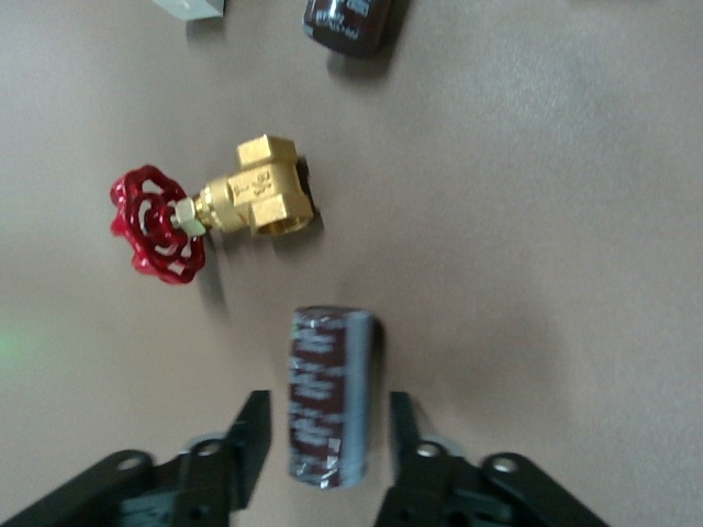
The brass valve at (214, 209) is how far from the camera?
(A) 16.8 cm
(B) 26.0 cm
(A) 16.8 cm
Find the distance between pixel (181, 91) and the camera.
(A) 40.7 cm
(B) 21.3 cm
(B) 21.3 cm
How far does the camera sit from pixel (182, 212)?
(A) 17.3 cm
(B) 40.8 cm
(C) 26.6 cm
(A) 17.3 cm
